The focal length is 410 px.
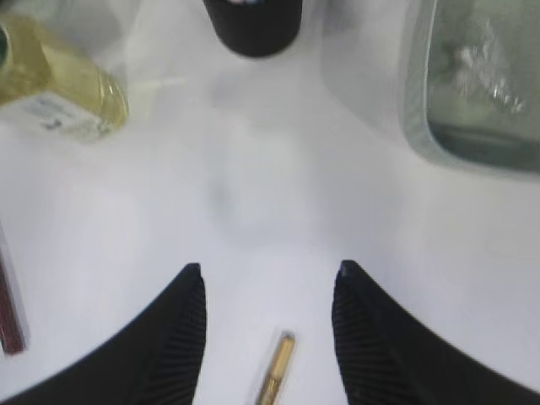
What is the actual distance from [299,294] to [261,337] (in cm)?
4.8

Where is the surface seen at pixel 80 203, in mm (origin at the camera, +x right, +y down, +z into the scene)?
(-169, 15, 368)

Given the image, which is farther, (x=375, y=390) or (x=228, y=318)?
(x=228, y=318)

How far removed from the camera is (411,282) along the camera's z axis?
349 millimetres

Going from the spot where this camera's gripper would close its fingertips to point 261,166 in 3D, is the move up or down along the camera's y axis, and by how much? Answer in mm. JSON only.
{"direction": "up", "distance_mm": 43}

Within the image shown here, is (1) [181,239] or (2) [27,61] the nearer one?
(2) [27,61]

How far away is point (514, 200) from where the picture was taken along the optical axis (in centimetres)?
34.9

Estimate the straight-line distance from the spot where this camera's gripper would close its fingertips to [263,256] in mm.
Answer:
238

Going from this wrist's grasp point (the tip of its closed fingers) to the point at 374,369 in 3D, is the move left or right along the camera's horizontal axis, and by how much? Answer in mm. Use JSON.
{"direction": "right", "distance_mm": 22}

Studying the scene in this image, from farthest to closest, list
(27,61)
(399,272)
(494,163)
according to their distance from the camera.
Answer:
(399,272), (494,163), (27,61)

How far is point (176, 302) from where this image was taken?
93mm

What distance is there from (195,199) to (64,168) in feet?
0.396

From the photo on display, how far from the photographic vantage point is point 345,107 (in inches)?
14.28

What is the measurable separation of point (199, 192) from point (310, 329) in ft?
0.495

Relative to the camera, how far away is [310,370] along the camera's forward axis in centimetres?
34.9

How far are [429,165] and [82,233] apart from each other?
30.7 cm

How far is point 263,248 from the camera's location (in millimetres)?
357

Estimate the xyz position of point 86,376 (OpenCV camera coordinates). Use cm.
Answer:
(-3.0, 3.1, 6.7)

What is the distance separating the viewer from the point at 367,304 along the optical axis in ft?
0.301

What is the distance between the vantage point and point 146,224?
364mm

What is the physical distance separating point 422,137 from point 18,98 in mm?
256

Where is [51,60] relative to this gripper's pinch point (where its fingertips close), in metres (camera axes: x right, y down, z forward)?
(-0.133, -0.102, 0.134)

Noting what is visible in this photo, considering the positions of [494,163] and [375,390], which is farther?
[494,163]

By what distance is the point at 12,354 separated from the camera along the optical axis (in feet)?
1.179

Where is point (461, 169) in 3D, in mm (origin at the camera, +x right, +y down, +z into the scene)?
(152, -14, 333)

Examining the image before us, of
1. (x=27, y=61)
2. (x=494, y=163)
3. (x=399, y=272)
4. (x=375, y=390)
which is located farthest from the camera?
(x=399, y=272)

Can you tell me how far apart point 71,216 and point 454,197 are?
33.2 cm
